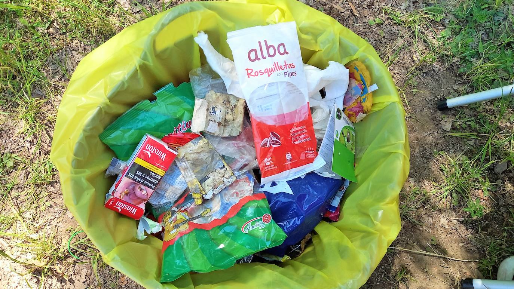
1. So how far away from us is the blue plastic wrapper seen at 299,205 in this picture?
54.7 cm.
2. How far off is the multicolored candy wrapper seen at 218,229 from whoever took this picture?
52.5 cm.
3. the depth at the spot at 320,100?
56.7 cm.
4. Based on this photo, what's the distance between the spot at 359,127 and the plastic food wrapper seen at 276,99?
14.0 cm.
